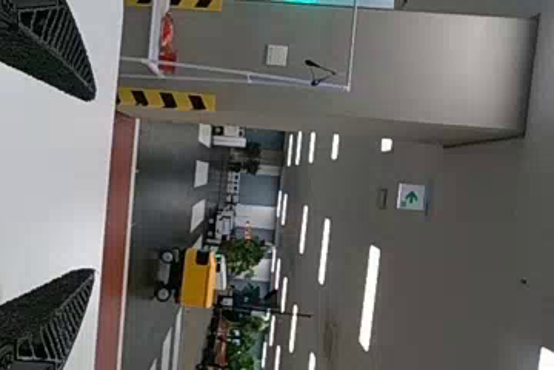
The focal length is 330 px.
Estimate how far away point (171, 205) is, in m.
5.12
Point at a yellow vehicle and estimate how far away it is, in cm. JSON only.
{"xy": [188, 265], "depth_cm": 433.4}
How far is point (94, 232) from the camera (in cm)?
56.7
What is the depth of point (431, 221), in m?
2.93
